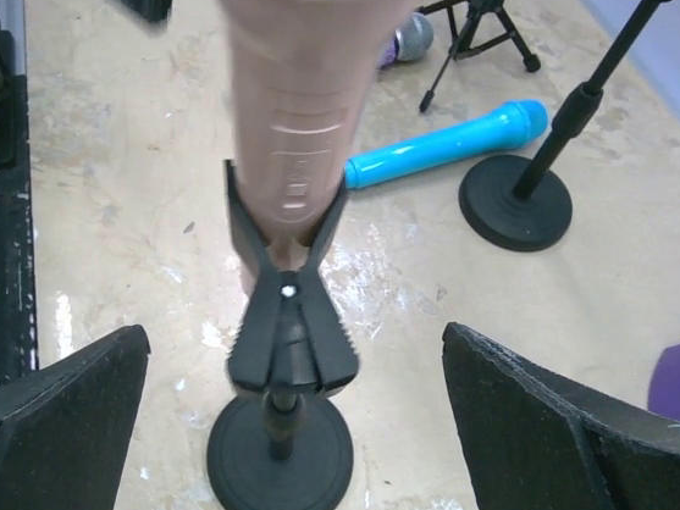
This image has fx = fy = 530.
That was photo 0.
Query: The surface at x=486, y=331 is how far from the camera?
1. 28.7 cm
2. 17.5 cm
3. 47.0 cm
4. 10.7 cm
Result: 3.
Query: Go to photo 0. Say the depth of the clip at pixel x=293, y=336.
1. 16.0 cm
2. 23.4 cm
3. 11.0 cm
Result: 1.
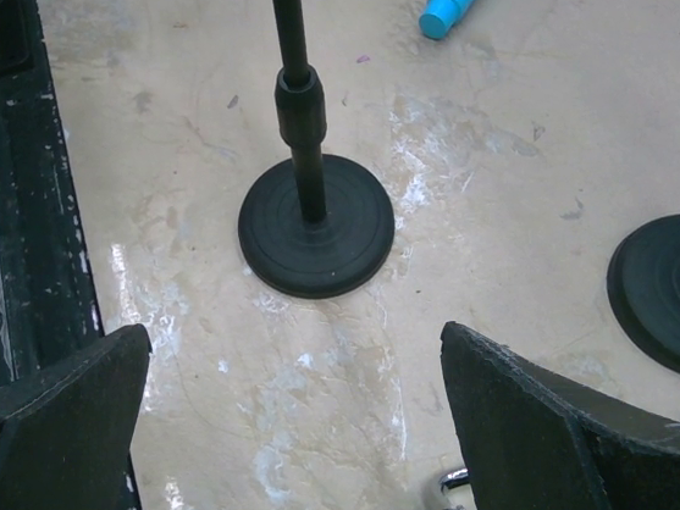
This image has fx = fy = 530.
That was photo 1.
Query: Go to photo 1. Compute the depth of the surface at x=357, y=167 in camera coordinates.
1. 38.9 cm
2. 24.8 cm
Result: 1.
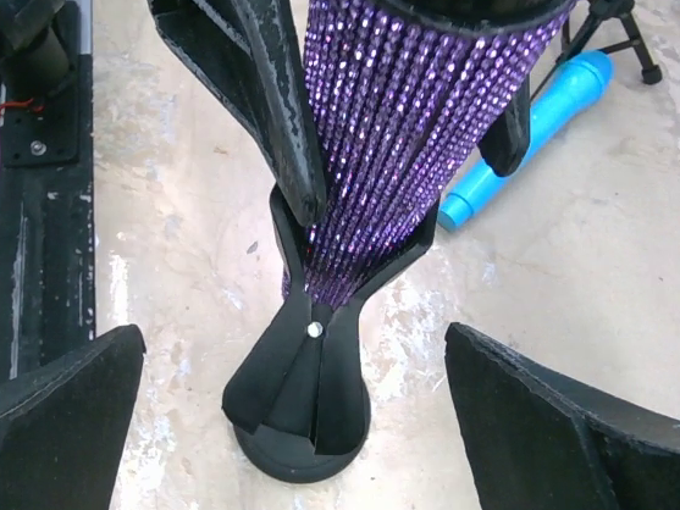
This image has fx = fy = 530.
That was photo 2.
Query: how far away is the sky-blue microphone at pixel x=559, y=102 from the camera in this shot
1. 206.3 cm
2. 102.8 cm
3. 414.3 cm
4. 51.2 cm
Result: 4.
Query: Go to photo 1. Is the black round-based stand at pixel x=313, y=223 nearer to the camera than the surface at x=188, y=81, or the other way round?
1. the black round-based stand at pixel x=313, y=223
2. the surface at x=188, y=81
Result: 1.
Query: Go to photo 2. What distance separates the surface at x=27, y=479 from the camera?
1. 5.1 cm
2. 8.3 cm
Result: 2.
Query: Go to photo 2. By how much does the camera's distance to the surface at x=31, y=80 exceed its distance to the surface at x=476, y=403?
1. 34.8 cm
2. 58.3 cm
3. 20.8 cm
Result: 1.
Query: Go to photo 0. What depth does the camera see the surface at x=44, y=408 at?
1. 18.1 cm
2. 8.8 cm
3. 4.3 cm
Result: 2.
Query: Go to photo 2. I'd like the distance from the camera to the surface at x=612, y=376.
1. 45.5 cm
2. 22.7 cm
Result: 1.
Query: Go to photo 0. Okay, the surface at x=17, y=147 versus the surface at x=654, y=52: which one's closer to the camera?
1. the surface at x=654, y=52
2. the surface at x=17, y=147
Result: 2.
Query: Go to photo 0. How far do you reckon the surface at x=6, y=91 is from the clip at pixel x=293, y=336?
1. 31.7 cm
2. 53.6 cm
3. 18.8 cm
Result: 2.
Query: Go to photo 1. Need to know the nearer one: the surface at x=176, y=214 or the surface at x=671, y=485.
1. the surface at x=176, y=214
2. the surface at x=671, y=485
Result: 2.
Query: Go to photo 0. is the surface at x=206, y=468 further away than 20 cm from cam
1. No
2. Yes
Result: 2.
